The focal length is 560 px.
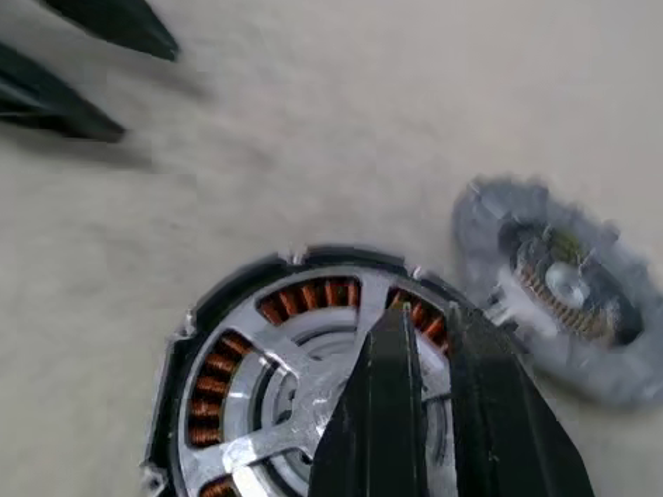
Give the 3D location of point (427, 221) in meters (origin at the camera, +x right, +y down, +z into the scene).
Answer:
(0.035, -0.010, 0.197)

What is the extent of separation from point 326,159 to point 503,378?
0.145 metres

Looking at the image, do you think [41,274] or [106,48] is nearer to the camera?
[41,274]

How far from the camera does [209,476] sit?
0.360 feet

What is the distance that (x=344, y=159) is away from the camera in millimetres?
210

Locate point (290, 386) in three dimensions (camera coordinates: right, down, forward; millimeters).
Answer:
(-9, 29, 119)

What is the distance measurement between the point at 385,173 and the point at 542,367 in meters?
0.092

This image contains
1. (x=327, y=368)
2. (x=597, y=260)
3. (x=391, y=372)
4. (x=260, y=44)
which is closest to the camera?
(x=391, y=372)

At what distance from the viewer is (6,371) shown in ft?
0.465

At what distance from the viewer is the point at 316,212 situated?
192 millimetres

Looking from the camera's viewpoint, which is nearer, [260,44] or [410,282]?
[410,282]

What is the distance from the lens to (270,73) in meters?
0.231

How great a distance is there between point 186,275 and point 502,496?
0.124 metres

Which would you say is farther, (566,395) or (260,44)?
(260,44)

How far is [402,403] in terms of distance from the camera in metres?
0.072

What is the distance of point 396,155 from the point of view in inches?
8.51

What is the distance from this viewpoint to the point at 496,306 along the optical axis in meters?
0.156

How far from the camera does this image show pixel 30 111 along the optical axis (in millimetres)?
166

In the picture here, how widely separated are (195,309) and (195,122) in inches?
4.07

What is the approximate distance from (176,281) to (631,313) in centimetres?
13.7

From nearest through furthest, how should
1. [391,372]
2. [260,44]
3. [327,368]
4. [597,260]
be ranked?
1. [391,372]
2. [327,368]
3. [597,260]
4. [260,44]

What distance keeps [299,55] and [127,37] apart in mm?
74

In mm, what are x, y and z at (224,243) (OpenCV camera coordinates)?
(-33, -2, 177)
